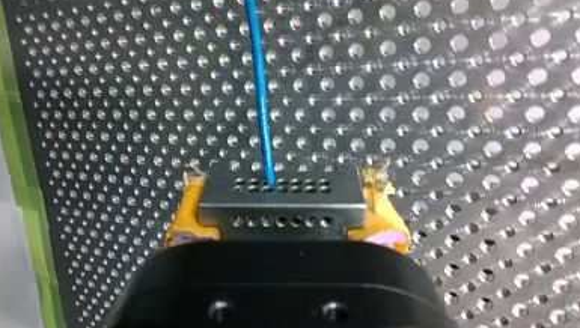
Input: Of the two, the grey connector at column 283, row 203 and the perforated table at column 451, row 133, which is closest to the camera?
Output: the grey connector
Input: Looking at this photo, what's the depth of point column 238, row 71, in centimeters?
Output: 32.8 centimeters
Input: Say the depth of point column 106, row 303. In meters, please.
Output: 0.480 meters
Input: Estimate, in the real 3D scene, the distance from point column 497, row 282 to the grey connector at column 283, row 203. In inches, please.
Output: 8.6 inches
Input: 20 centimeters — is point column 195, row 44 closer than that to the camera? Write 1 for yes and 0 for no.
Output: 0
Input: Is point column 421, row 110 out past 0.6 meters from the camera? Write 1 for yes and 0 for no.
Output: 0
